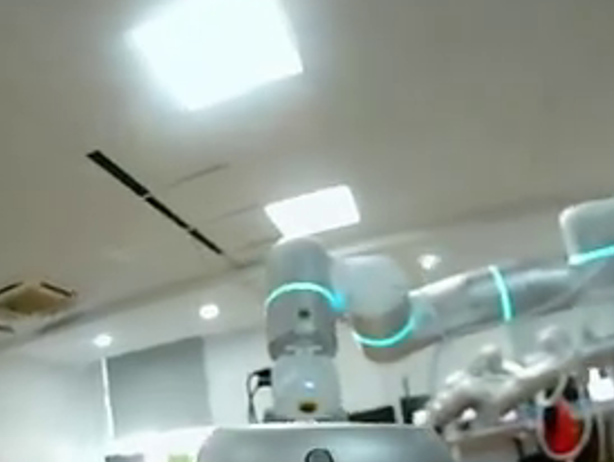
**I'd like to know how much farther the point at [32, 182] is than the point at [397, 357] from where the camera is.
Options: 1.74 meters | 0.90 meters | 0.24 meters | 0.47 meters**
1.74 meters

**i need the depth for the point at [426, 131]
Options: 2.84 meters | 5.98 meters | 0.64 meters | 1.35 meters**
2.84 meters

**Distance from camera to the point at [536, 205]: does it exceed 9 meters?
Options: Yes | No**
No

**Could you estimate how far the point at [128, 185] is from the camera?
Options: 0.64 meters | 5.68 meters | 1.33 meters | 2.74 meters**
2.74 meters

**Estimate the distance that separates the point at [554, 382] and the point at [193, 182].
Options: 6.05 meters | 1.43 meters | 3.74 meters | 2.31 meters**
2.31 meters

**For this image, determine the depth of the point at [193, 182].
Options: 2.06 meters | 4.16 meters | 2.93 meters | 1.45 meters**
2.93 meters

**the depth at the point at [554, 382]?
Options: 0.83 meters | 1.45 meters**
1.45 meters

